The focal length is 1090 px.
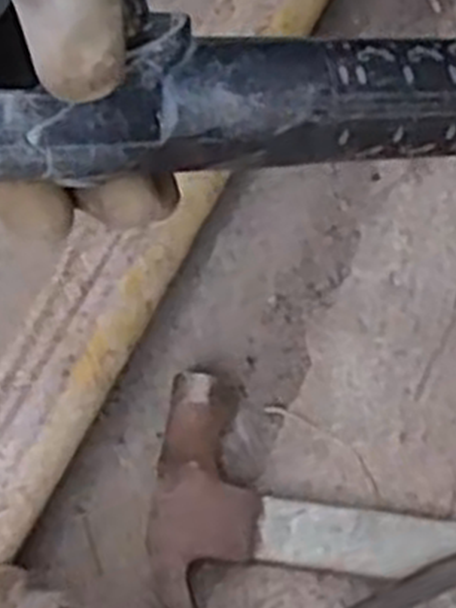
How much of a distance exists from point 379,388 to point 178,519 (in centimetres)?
11.2

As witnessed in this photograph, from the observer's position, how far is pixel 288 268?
538 mm

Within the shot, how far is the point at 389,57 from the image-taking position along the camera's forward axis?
30.4 cm

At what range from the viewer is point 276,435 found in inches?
20.41

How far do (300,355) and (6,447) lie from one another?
15.6cm

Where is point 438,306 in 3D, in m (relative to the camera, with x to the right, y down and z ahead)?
(0.099, 0.000, 0.524)

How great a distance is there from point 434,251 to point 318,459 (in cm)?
11.6

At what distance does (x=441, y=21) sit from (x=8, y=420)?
1.051 feet

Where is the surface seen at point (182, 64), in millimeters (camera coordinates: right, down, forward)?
(-11, -61, 273)

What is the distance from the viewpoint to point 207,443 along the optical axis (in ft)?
1.603

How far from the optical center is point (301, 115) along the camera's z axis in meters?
0.289

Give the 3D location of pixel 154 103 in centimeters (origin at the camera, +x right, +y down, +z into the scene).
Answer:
(-1.9, -5.1, 27.2)

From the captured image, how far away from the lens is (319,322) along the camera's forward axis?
0.533 meters

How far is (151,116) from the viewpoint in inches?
10.70

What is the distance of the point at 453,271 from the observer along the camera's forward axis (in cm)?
52.8

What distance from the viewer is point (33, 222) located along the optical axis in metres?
0.286

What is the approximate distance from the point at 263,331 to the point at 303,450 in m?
0.060
